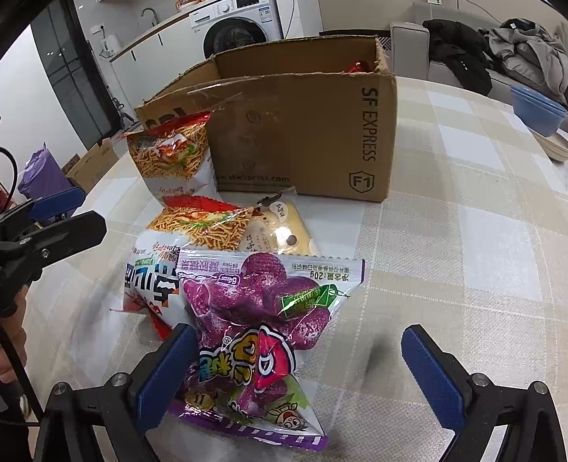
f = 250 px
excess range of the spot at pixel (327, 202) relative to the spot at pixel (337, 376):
8.1 cm
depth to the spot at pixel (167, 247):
13.2 cm
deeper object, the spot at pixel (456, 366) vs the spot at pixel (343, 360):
the spot at pixel (343, 360)
